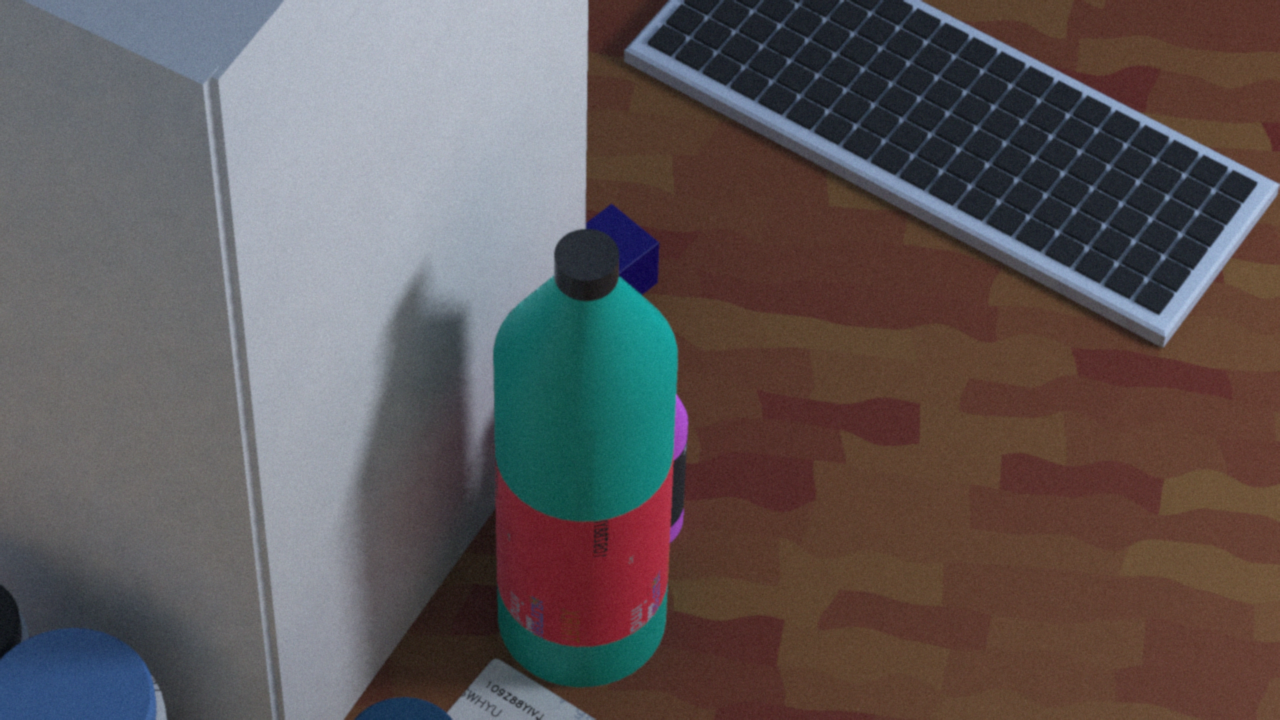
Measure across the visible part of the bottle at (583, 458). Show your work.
Real size ≈ 8.6 cm
Opposite edges: (495, 458), (673, 458)
Size in the image = 673 − 495 = 178 px
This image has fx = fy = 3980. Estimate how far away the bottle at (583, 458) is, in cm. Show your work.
Distance from the camera = focal length × real size / size in the image = 3980 × 8.6 / 178 = 192.3 cm
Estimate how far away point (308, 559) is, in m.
1.89
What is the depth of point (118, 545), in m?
1.90
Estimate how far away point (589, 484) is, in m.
1.90
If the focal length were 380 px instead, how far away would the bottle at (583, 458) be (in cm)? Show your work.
Distance from the camera = focal length × real size / size in the image = 380 × 8.6 / 178 = 18.4 cm
